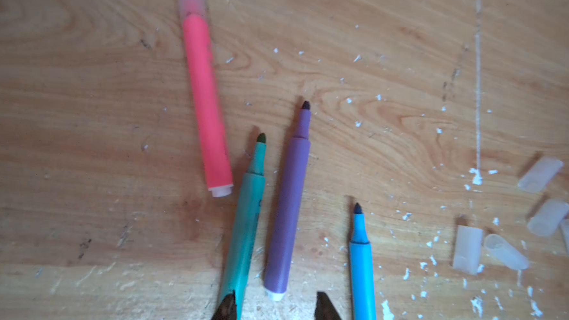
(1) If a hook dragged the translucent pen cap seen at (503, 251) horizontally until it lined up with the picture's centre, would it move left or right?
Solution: left
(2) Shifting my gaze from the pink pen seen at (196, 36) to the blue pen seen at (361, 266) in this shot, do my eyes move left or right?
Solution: right
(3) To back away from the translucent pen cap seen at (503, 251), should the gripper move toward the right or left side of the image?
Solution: left
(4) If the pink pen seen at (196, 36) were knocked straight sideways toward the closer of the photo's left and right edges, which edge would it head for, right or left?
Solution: left
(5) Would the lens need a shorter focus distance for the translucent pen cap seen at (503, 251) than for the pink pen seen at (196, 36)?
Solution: no
